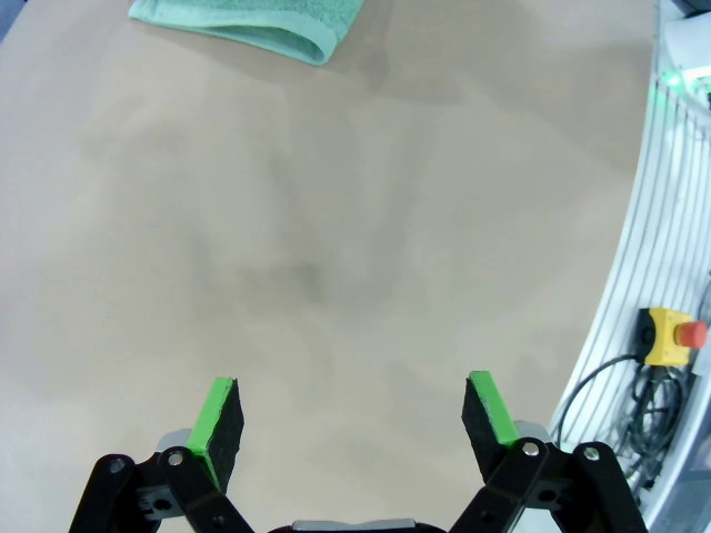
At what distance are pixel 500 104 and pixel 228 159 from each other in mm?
211

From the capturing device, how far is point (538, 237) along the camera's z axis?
0.976 feet

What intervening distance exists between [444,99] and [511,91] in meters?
0.06

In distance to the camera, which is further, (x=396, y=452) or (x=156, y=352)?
(x=396, y=452)

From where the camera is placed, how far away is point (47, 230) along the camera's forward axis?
24.0cm

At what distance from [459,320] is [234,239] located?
17.1 cm

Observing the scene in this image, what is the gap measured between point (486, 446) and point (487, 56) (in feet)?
0.97

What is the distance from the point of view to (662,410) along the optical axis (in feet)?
1.65

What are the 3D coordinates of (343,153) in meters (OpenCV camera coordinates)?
(-0.008, -0.082, 0.271)

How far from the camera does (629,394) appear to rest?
49.1cm

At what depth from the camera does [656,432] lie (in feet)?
1.63

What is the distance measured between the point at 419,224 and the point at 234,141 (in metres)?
0.14

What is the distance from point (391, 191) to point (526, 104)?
140 millimetres

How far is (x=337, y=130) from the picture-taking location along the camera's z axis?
0.27 metres

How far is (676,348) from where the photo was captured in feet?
1.40

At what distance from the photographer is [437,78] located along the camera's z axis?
0.28m

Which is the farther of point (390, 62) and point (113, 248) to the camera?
point (390, 62)

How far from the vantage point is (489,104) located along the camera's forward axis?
0.936 feet

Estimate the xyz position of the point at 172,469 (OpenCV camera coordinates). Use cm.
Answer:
(-4.6, 4.9, 8.6)

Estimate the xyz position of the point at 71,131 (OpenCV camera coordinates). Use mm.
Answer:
(-214, -107, 238)
